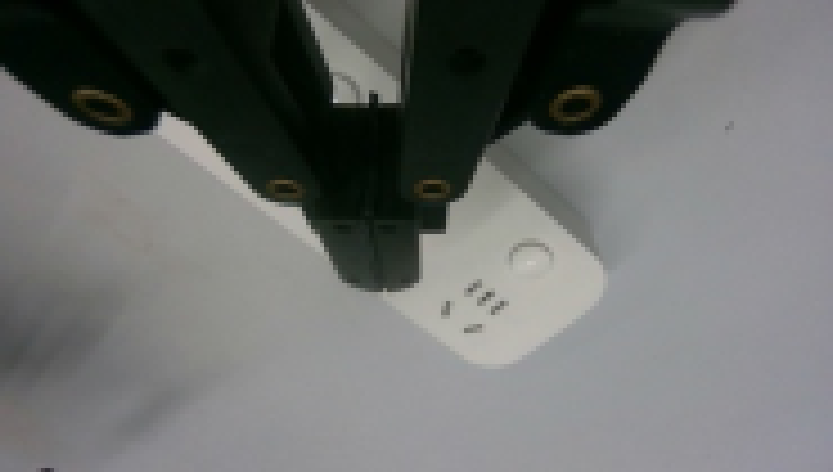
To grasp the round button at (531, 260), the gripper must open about 1.5cm.
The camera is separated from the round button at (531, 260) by 14.9cm.
